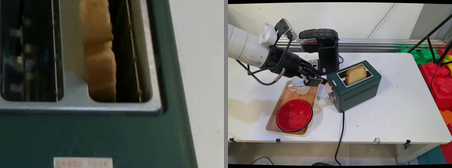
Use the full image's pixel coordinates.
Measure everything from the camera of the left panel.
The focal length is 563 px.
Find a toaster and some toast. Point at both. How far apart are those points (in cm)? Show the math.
Toaster: at (68, 148), depth ≈ 28.9 cm
Toast: at (93, 9), depth ≈ 28.1 cm
Gap in the image plane ≈ 7.1 cm
Depth gap = 28.9 − 28.1 = 0.8 cm
Total distance = √(gap in the image plane² + depth gap²) = √(7.1² + 0.8²) = 7.1 cm
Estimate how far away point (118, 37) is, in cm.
37.1
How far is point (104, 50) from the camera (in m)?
0.295
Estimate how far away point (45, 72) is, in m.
0.413
